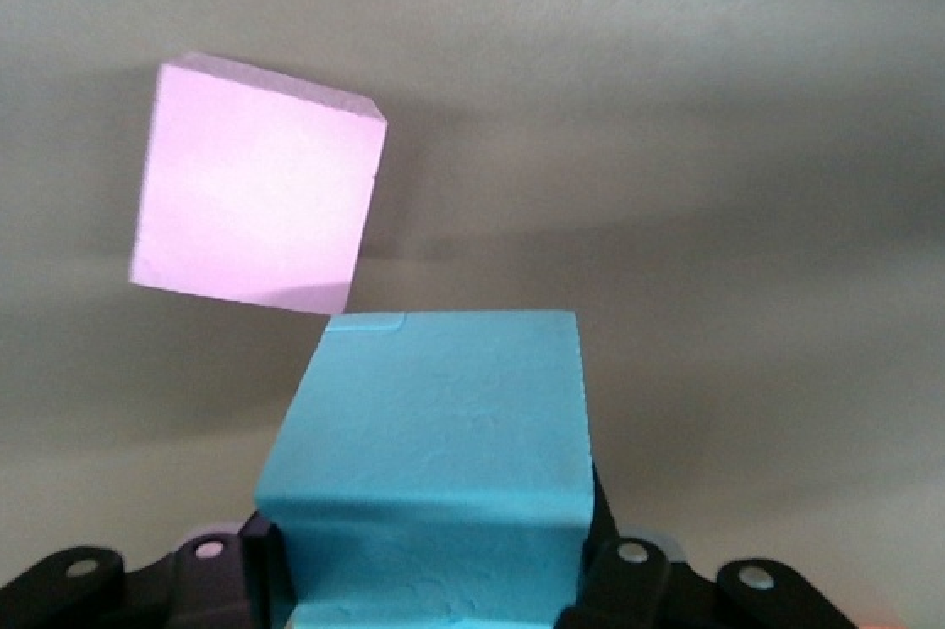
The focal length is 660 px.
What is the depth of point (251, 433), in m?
0.27
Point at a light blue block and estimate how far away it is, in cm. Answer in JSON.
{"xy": [425, 486], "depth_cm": 11.7}
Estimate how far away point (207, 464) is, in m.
0.27
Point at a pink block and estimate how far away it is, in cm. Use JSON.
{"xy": [264, 159], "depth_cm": 17.9}
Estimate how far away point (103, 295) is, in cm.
23.9
